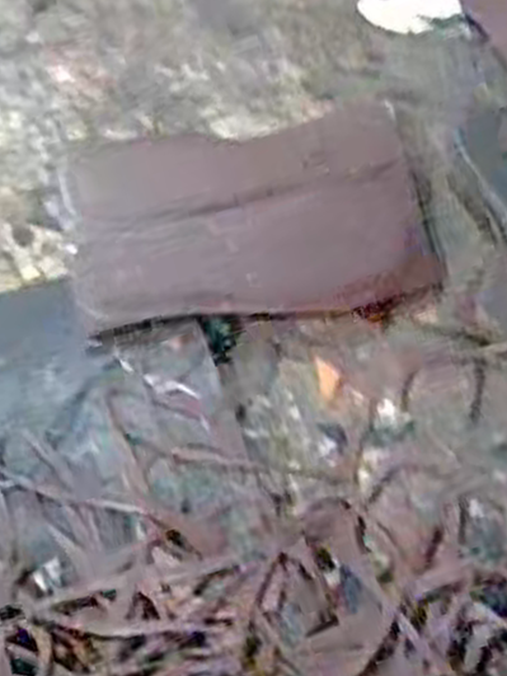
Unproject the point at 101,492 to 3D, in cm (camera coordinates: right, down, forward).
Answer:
(-10.2, 10.3, 65.7)

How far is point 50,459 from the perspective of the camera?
669 millimetres

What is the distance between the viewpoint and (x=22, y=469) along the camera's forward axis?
66.5 centimetres

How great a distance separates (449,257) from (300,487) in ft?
0.698

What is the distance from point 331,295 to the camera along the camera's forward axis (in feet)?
2.471

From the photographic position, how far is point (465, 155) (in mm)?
803

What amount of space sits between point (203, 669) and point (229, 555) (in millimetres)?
78

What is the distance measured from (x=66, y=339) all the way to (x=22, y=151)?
0.171 metres

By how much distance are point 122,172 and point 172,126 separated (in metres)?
0.061

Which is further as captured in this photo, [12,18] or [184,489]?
[12,18]

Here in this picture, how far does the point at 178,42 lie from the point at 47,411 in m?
0.350

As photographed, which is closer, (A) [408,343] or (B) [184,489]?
(B) [184,489]

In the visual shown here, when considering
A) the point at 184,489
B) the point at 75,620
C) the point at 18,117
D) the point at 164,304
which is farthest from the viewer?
the point at 18,117

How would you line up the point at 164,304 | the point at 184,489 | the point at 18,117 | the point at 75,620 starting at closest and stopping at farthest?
the point at 75,620 < the point at 184,489 < the point at 164,304 < the point at 18,117

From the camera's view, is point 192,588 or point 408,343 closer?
point 192,588

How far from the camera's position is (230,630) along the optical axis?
2.000 feet

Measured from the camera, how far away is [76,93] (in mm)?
823

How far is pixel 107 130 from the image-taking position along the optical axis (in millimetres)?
804

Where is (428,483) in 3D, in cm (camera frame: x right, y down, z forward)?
(11.7, 9.9, 67.6)

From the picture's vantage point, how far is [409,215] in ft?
2.559

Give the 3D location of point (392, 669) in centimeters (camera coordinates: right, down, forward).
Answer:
(8.6, 20.5, 60.8)

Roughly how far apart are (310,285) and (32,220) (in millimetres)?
217

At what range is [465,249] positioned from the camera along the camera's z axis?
0.762 m
